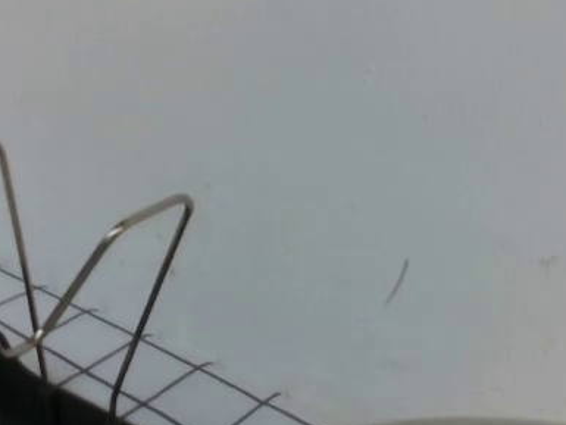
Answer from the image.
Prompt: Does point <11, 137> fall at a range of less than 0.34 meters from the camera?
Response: no

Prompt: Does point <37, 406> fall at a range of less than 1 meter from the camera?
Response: yes

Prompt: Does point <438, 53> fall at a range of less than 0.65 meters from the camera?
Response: yes

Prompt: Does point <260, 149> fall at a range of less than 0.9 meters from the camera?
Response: yes

